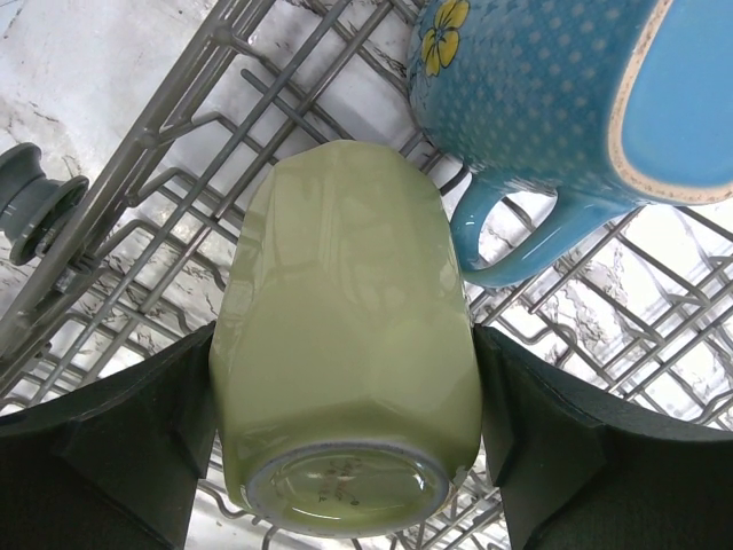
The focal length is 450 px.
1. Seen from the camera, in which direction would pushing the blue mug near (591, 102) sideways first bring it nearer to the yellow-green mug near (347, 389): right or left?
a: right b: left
b
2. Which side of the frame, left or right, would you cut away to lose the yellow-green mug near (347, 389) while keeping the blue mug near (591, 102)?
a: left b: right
a
